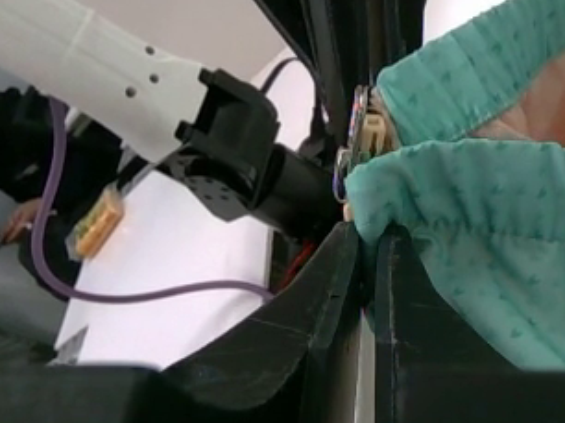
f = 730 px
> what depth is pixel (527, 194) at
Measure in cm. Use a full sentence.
The distance from the camera to pixel (527, 194) is 14.4 cm.
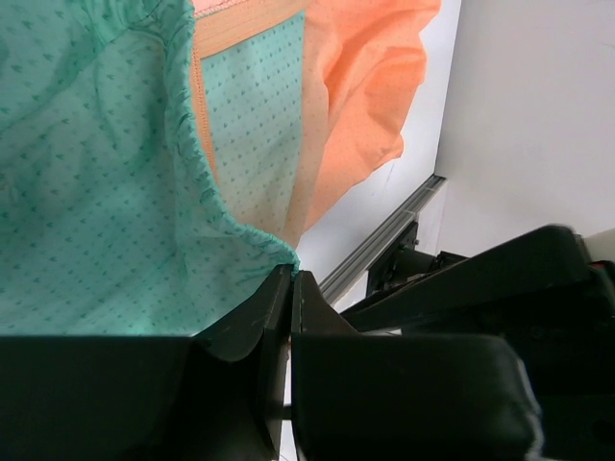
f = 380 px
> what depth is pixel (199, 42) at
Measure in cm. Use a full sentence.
The distance from the camera to pixel (199, 42) is 17.8 cm.
